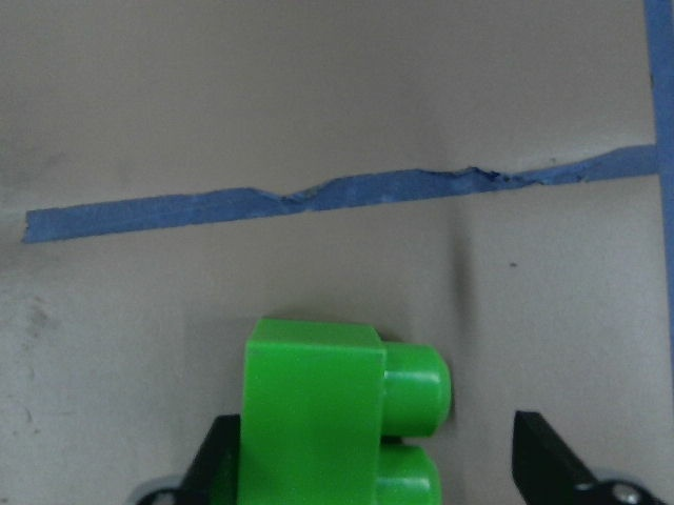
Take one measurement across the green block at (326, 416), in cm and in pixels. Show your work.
Physical size: about 5.5 cm
Edges: (244, 411), (439, 423)
Size in pixels = sqrt((439 - 244)^2 + (423 - 411)^2) = 195 px
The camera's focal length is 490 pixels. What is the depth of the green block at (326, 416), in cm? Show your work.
Distance = focal length * physical size / size in pixels = 490 * 5.5 / 195 = 13.8 cm
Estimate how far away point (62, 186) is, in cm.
15.4
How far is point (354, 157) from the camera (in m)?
0.16
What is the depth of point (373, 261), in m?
0.16
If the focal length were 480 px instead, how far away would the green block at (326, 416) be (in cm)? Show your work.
Distance = focal length * physical size / size in pixels = 480 * 5.5 / 195 = 13.5 cm
